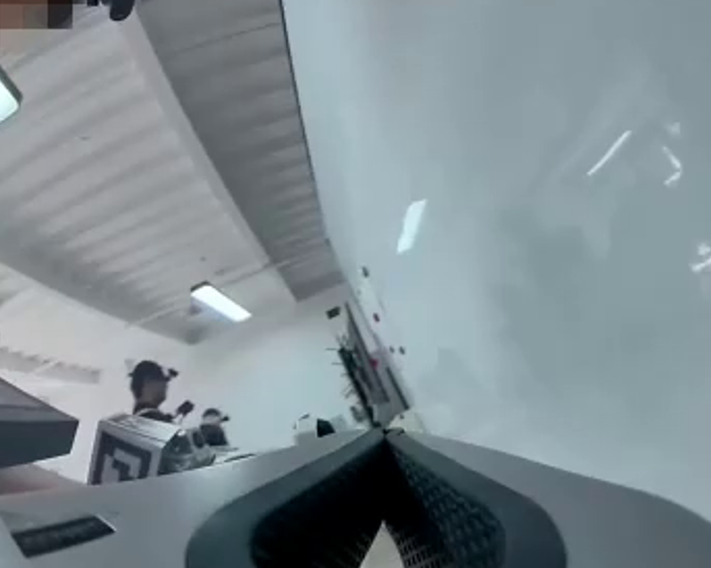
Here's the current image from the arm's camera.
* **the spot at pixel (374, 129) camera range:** 31.8 centimetres
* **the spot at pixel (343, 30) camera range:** 27.4 centimetres
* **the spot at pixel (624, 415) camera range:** 13.4 centimetres
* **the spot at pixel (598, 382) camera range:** 14.8 centimetres
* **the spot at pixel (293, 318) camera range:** 467.9 centimetres
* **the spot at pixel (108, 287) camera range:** 287.2 centimetres
